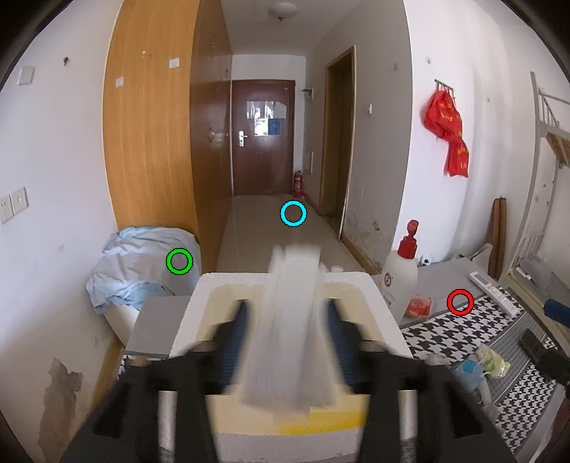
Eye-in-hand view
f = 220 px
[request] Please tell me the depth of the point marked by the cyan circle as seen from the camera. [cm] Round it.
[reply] 295 cm
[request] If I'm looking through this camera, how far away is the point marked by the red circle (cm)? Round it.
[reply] 38 cm
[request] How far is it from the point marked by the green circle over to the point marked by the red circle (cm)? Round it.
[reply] 115 cm
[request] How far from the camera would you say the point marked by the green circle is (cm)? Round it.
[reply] 102 cm
